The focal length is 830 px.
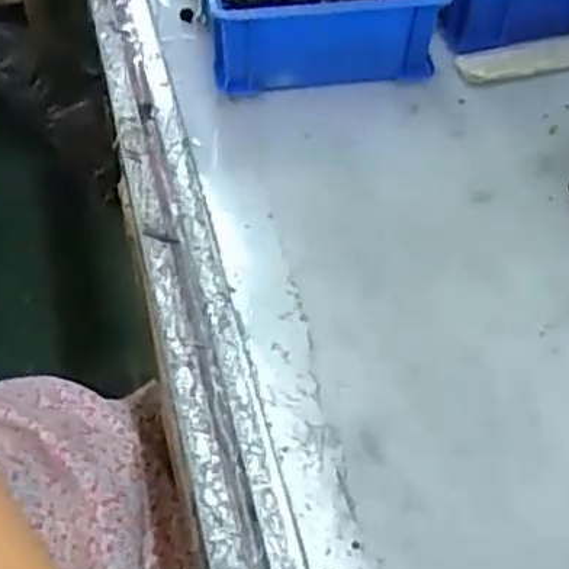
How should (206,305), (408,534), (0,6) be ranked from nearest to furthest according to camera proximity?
(408,534)
(206,305)
(0,6)

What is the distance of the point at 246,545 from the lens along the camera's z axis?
0.354 m

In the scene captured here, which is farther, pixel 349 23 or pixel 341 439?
pixel 349 23

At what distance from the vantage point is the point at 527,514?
0.364 meters

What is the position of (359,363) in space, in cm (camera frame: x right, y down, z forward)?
(3.7, 3.9, 41.3)

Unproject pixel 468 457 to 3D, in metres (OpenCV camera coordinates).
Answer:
(0.082, 0.078, 0.376)

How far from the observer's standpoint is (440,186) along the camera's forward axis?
1.571 feet

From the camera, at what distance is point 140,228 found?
0.451 metres

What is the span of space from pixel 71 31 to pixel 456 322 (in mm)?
1133

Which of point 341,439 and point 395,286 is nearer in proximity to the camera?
point 341,439

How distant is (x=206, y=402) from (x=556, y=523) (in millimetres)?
163

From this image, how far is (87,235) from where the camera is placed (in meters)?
1.405

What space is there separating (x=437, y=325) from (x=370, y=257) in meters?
0.054

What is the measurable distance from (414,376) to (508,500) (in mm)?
71

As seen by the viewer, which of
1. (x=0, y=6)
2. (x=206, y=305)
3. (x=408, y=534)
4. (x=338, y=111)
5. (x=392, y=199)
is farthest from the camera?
(x=0, y=6)

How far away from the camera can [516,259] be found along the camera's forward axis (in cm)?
45.6

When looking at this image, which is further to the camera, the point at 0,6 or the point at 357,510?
the point at 0,6

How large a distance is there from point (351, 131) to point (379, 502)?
0.238 m

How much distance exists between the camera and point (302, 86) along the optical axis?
1.760 feet

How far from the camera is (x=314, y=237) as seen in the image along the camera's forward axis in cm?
46.1

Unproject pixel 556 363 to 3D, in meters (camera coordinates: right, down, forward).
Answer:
(0.136, 0.040, 0.419)

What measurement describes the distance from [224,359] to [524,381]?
14.6 cm

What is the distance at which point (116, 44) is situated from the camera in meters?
0.536
